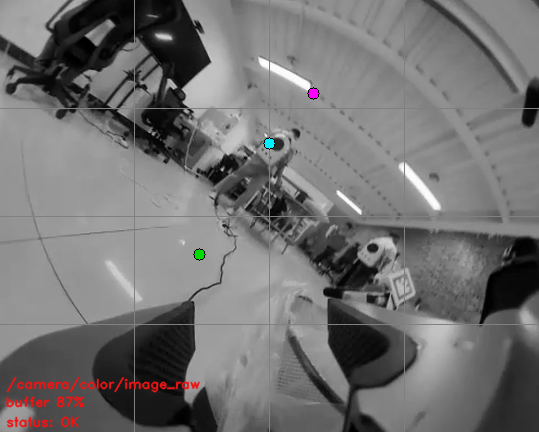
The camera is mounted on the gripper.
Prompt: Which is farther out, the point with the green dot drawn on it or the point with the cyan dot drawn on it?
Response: The point with the cyan dot drawn on it.

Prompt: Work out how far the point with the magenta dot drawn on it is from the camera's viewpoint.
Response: 303 centimetres.

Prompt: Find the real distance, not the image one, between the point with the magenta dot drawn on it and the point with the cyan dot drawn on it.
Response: 223 centimetres.

